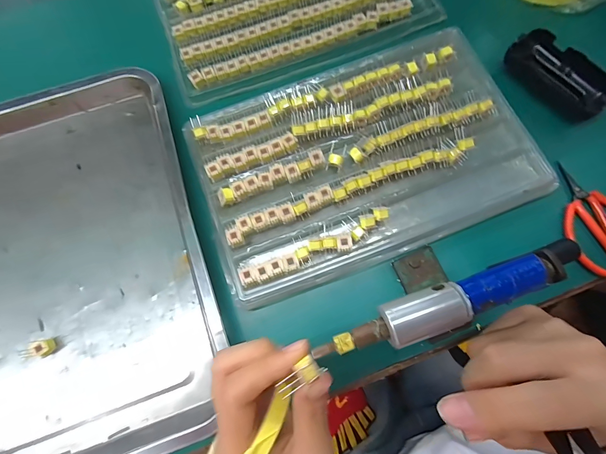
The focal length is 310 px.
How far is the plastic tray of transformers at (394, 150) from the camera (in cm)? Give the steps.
Edge pixels: (212, 221), (514, 110)
Physical span ≈ 32.2 cm
Apparent span = sqrt((514 - 212)^2 + (221 - 110)^2) = 322 px
Distance = focal length * physical span / apparent span = 310 * 32.2 / 322 = 31.0 cm
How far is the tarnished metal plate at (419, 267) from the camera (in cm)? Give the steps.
Edge pixels: (399, 280), (439, 262)
Physical span ≈ 4.2 cm
Apparent span = sqrt((439 - 399)^2 + (280 - 262)^2) = 44 px
Distance = focal length * physical span / apparent span = 310 * 4.2 / 44 = 29.6 cm
